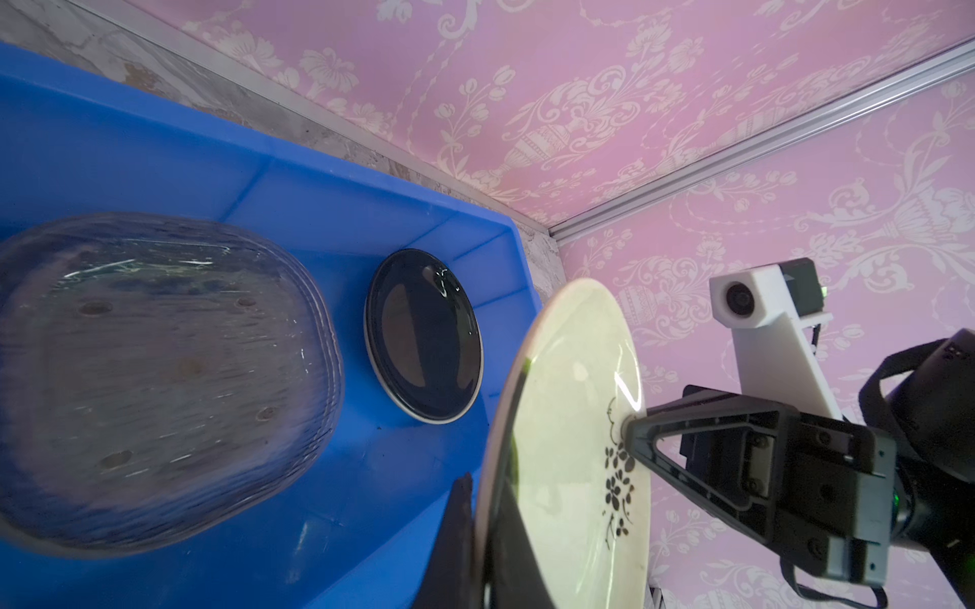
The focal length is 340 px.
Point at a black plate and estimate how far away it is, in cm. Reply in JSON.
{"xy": [421, 324], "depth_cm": 32.2}
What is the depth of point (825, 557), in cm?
15.0
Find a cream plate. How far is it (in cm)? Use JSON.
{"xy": [570, 396], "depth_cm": 14.4}
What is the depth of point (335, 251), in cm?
28.2
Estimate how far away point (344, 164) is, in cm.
19.8
